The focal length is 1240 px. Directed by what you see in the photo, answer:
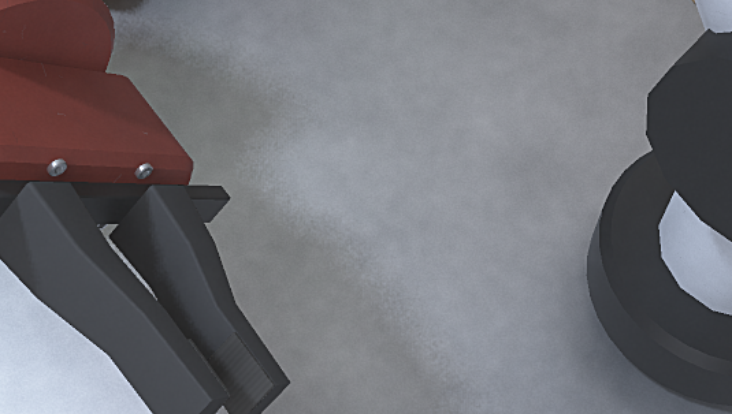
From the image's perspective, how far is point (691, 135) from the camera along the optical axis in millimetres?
391

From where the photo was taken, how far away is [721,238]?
440mm

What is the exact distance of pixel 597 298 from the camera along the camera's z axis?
50.2 centimetres

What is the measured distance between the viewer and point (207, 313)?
0.32 metres

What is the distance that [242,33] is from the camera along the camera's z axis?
580mm

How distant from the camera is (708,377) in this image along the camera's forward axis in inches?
18.54

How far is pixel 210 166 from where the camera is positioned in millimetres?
542

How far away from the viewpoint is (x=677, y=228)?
465 millimetres

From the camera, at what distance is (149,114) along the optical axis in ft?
1.19
